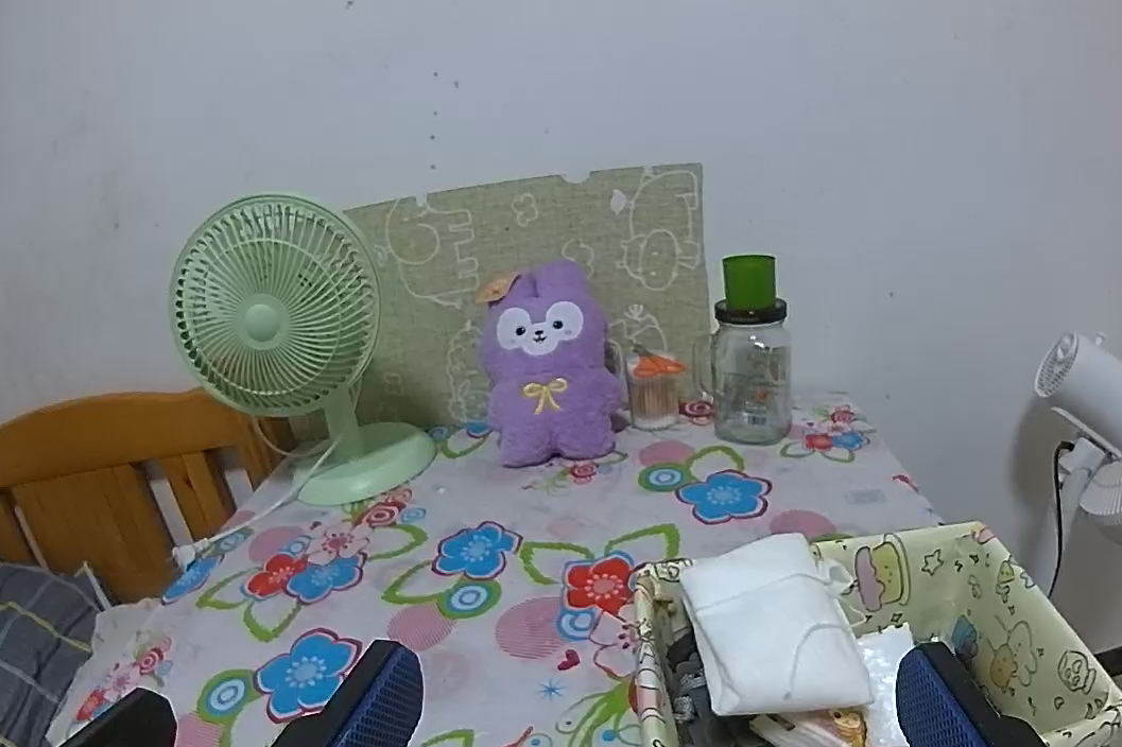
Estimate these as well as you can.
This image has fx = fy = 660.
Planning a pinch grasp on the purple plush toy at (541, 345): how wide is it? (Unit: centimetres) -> approximately 12.2 centimetres
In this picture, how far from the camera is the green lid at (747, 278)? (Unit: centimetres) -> approximately 60.0 centimetres
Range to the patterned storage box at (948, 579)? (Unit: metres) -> approximately 0.340 metres
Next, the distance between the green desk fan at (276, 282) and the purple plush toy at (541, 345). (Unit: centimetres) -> approximately 27.3 centimetres
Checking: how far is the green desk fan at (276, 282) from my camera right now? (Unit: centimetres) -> approximately 48.7 centimetres
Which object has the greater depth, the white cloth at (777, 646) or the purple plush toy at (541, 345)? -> the purple plush toy
